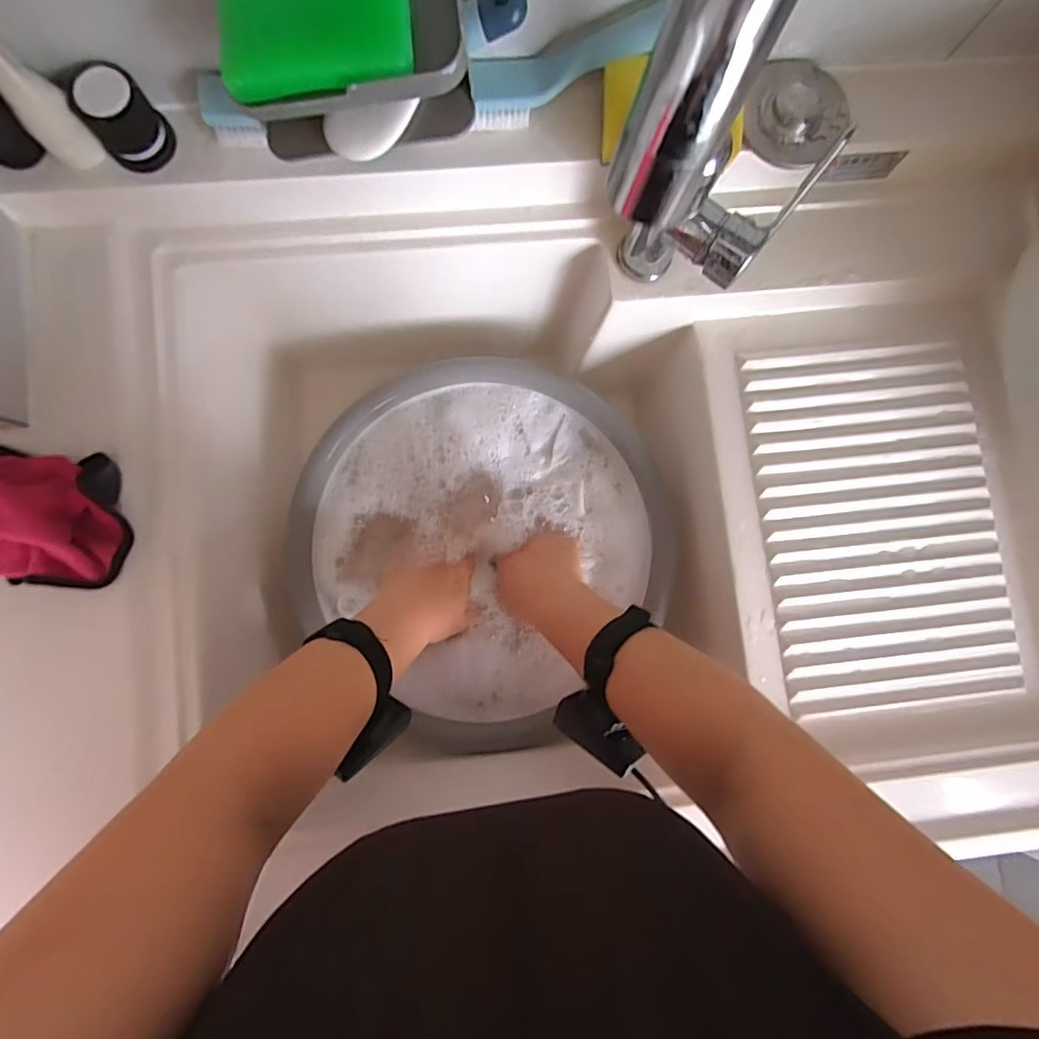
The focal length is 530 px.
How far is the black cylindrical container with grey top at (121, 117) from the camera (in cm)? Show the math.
Opposite edges: (77, 66), (162, 168)
Real span ≈ 9.4 cm
Span in pixels = √((162 − 77)² + (168 − 66)²) = 133 px
Depth = focal length × real span / span in pixels = 530 × 9.4 / 133 = 37.5 cm
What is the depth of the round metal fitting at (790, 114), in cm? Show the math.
Opposite edges: (796, 59), (796, 169)
Real span ≈ 8.5 cm
Span in pixels = 169 − 59 = 110 px
Depth = focal length × real span / span in pixels = 530 × 8.5 / 110 = 41.0 cm
